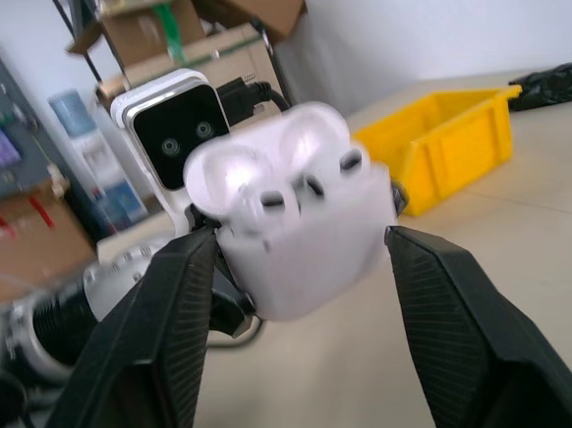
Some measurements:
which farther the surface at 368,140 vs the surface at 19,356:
The surface at 368,140
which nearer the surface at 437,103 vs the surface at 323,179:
The surface at 323,179
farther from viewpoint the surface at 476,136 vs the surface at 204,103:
The surface at 476,136
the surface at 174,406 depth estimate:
6.3 cm
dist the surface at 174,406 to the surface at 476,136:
41.5 cm
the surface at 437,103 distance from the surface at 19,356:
50.4 cm
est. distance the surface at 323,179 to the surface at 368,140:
39.2 cm
